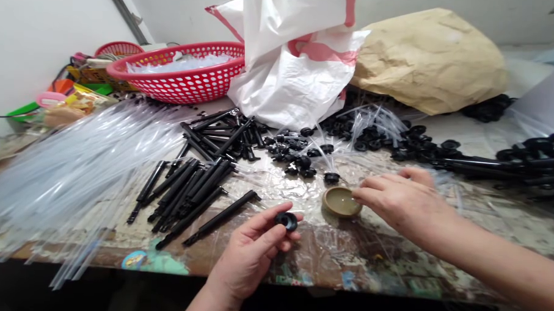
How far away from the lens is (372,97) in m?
0.538

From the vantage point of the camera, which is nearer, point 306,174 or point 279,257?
point 279,257

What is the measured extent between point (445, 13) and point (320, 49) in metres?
0.413

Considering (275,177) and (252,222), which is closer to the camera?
(252,222)

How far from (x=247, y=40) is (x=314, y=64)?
0.190 metres

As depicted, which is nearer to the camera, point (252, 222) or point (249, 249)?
point (249, 249)

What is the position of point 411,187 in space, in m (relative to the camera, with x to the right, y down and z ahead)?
(0.156, 0.047, 0.243)

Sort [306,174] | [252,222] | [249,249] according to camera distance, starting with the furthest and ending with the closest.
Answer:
[306,174] → [252,222] → [249,249]

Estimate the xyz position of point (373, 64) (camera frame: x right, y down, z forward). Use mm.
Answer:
(257, -322, 490)

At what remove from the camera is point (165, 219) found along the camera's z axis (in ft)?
1.066

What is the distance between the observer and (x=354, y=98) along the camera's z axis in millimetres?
571

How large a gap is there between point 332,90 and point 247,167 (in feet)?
0.979

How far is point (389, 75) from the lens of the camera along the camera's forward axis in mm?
455

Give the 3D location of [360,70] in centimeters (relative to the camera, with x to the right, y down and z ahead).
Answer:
(23.0, -30.9, 50.8)

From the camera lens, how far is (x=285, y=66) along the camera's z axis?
1.331 feet

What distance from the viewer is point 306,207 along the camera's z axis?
34.4cm

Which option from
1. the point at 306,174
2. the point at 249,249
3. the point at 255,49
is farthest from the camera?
the point at 255,49

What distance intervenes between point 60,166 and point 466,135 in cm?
88.4

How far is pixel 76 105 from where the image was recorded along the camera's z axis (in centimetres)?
47.5

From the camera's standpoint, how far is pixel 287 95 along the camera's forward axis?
0.421 metres

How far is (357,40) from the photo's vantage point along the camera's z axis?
0.428m

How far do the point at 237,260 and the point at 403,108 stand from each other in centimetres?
54.4

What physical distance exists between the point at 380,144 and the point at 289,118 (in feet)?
0.696
